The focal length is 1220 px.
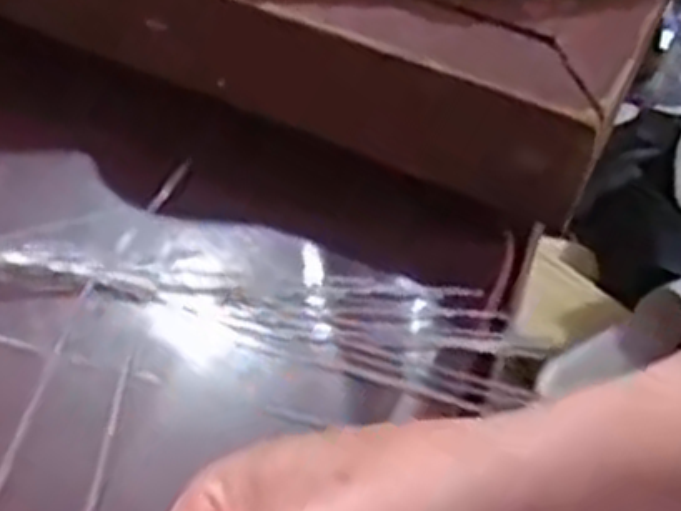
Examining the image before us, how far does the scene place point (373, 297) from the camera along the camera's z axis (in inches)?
18.72

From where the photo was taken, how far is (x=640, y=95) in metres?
1.58

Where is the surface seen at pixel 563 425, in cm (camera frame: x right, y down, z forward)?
(5.7, 4.4, 31.9)

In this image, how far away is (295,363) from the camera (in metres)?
0.46

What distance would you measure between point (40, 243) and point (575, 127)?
211 millimetres

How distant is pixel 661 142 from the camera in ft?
4.80

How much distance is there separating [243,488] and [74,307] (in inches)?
7.20

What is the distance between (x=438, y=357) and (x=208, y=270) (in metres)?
0.10

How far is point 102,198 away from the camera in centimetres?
49.5

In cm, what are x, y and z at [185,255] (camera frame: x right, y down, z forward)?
(-6.1, 0.0, 48.2)

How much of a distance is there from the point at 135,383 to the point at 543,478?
18.7cm

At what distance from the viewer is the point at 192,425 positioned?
43.9 centimetres

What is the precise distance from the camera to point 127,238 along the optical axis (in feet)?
1.60

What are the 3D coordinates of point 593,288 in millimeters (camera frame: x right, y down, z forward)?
(272, 35, 1326)

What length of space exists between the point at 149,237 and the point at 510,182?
0.14 meters

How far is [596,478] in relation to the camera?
314mm

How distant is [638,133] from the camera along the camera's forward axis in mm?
1462
